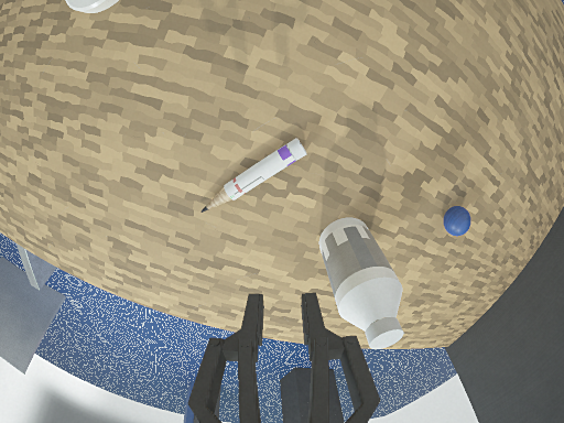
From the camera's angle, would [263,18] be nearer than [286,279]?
Yes

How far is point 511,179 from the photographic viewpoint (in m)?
0.261

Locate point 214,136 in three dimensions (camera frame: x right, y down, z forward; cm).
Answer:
(-6.4, -7.1, 21.8)

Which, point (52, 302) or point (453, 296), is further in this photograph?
point (52, 302)

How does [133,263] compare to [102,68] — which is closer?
[102,68]

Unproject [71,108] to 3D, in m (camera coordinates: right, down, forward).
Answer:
(-0.233, -0.114, 0.182)

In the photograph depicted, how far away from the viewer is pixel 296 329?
379 millimetres

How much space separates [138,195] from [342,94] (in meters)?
0.238

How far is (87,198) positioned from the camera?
237 millimetres

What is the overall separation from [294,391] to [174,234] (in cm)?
201.7

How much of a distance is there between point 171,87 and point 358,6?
190 mm

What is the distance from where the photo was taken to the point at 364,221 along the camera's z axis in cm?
27.8

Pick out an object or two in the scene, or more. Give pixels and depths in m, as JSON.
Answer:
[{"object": "ball", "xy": [457, 220], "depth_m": 0.249}, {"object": "marker", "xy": [258, 173], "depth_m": 0.222}, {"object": "bottle", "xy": [362, 281], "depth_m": 0.190}]

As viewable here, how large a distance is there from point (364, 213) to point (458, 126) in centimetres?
15.9

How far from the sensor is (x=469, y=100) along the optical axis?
0.676ft

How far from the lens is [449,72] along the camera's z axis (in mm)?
191

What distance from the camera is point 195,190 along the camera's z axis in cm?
24.4

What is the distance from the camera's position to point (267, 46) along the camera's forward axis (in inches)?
7.11
